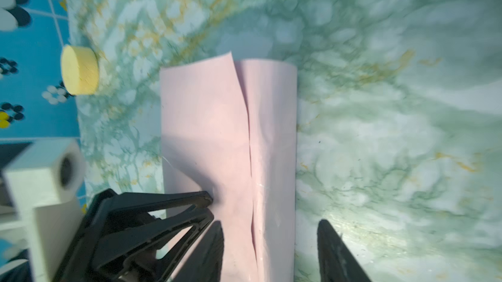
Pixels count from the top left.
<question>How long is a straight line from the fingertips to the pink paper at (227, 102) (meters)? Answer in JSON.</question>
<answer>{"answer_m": 0.096}</answer>
